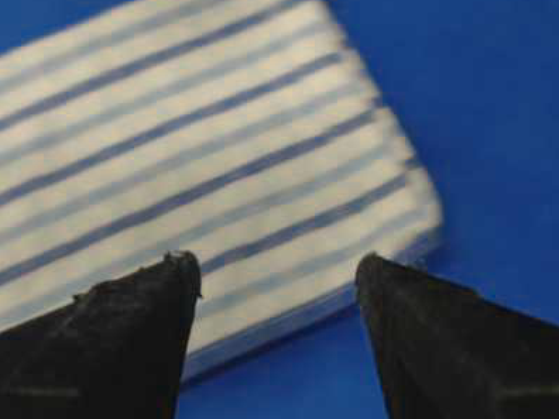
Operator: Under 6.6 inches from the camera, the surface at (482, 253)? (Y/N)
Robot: N.
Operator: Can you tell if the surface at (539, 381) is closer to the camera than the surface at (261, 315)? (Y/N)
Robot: Y.
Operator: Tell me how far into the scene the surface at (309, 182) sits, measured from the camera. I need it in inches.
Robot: Roughly 12.5 inches.
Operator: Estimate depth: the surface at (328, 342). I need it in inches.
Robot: Roughly 11.9 inches.
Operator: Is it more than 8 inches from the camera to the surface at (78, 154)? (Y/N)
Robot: Y.
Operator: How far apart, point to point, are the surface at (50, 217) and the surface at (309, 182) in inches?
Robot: Roughly 3.5 inches.
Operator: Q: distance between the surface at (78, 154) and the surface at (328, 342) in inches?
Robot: Roughly 4.2 inches.
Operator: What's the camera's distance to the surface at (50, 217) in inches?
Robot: Roughly 12.2 inches.
